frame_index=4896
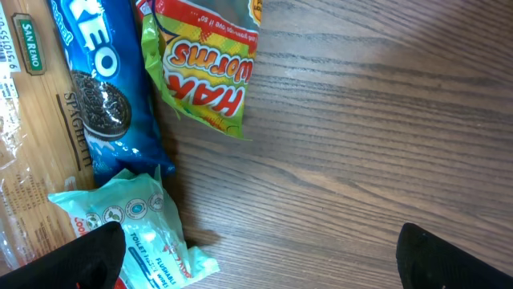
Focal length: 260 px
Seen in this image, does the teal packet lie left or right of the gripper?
left
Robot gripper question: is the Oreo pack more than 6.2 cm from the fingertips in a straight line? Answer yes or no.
yes
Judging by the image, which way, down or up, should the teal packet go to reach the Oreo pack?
up
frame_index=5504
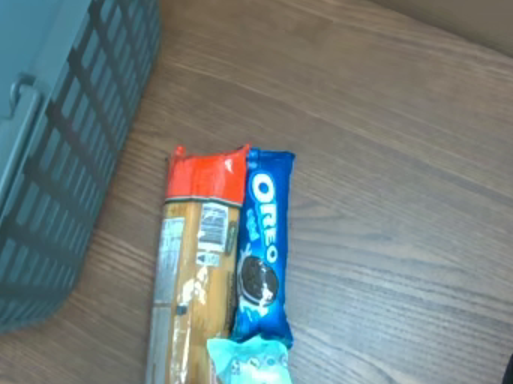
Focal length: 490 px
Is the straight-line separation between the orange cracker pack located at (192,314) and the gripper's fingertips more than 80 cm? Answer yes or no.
no
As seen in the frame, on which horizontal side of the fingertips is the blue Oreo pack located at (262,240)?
right
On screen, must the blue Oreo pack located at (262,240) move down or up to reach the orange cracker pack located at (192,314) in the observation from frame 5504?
down
